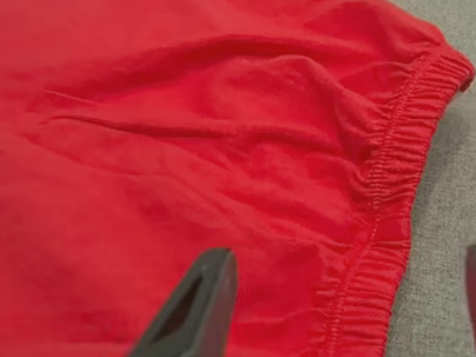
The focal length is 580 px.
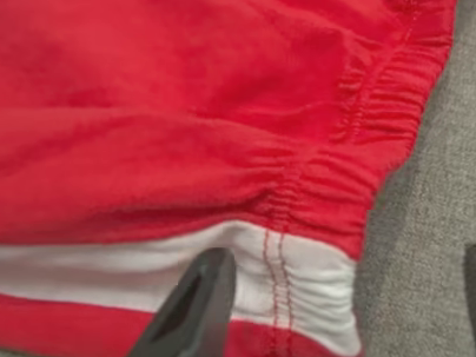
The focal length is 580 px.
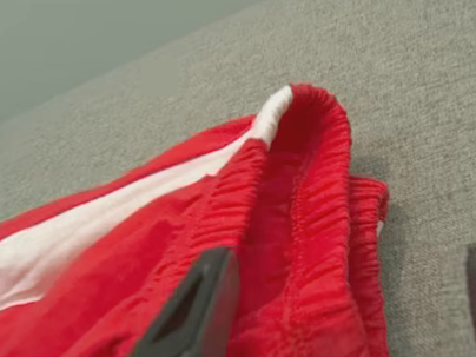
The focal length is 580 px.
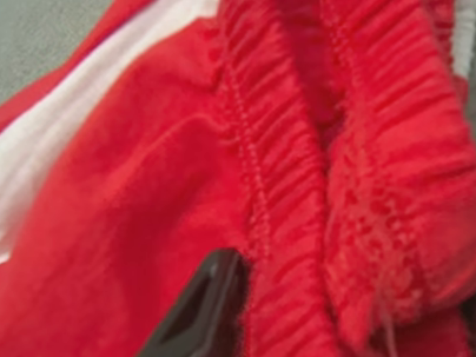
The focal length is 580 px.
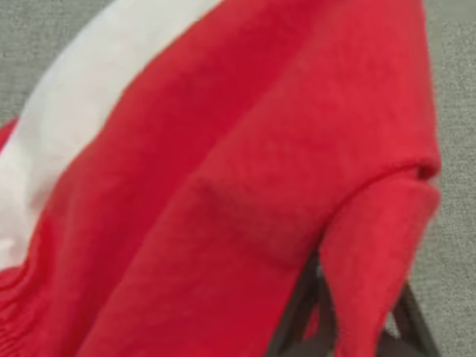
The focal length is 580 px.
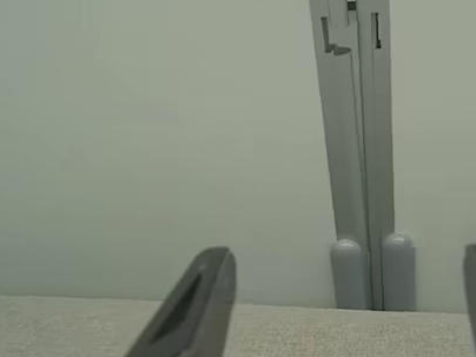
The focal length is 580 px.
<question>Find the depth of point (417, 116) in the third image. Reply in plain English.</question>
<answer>The camera is separated from point (417, 116) in the third image by 181 mm.</answer>
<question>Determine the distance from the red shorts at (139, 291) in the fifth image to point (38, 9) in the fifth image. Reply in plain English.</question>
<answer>The straight-line distance between the red shorts at (139, 291) in the fifth image and point (38, 9) in the fifth image is 118 mm.</answer>
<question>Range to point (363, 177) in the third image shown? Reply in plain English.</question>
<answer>Point (363, 177) in the third image shown has a depth from the camera of 163 mm.</answer>
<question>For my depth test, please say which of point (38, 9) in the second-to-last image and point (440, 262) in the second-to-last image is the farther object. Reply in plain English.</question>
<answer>Checking point (38, 9) in the second-to-last image against point (440, 262) in the second-to-last image, the farther from the camera turns out to be point (38, 9) in the second-to-last image.</answer>
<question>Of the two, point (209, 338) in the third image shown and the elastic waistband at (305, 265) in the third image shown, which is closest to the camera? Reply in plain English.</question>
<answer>Between point (209, 338) in the third image shown and the elastic waistband at (305, 265) in the third image shown, the lens is nearest to point (209, 338) in the third image shown.</answer>
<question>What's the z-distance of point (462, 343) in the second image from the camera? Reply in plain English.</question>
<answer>The distance from the camera to point (462, 343) in the second image comes out to 117 mm.</answer>
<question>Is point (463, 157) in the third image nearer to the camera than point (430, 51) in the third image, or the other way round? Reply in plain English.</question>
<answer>Checking point (430, 51) in the third image against point (463, 157) in the third image, the one with less depth is point (463, 157) in the third image.</answer>
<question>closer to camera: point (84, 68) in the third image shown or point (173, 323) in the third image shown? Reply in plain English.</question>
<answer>Measured from the camera, the closer of point (84, 68) in the third image shown and point (173, 323) in the third image shown is point (173, 323) in the third image shown.</answer>
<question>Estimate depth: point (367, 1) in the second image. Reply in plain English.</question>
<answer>Point (367, 1) in the second image sits 160 mm from the camera.</answer>
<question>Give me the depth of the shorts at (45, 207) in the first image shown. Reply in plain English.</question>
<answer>The distance between the lens and the shorts at (45, 207) in the first image shown is 195 mm.</answer>
